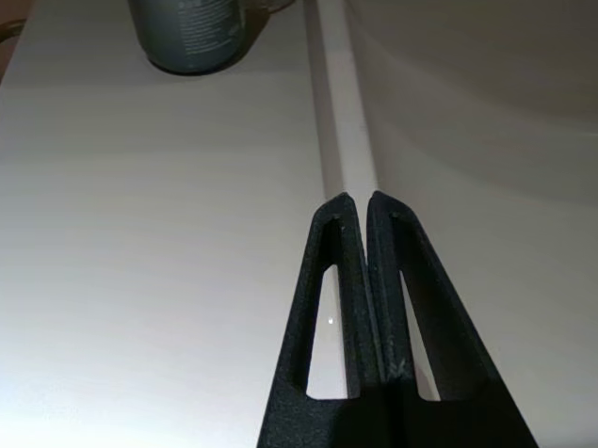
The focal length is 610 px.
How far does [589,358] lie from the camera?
1.092 ft

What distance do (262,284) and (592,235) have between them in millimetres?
225

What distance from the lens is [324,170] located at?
0.35 m

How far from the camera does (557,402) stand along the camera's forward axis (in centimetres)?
31.4

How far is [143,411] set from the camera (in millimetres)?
278

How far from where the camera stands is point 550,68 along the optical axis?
451 millimetres

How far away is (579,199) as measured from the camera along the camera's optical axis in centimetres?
41.7

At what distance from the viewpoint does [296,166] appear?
0.38 metres

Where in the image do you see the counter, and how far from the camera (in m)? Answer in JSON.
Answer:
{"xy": [100, 270], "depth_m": 0.331}

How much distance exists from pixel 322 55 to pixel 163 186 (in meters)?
0.12

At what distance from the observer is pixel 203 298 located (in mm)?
317

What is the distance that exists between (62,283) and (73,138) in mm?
115

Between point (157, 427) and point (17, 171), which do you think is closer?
point (157, 427)

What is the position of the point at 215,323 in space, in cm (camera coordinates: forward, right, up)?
(30.8, -4.2, -5.1)

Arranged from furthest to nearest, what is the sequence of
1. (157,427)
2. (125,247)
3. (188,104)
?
(188,104) → (125,247) → (157,427)

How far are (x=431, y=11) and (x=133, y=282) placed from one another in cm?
27.5

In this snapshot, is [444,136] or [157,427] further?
[444,136]

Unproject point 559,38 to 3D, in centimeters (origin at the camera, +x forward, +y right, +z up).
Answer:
(44.0, 18.9, 13.4)
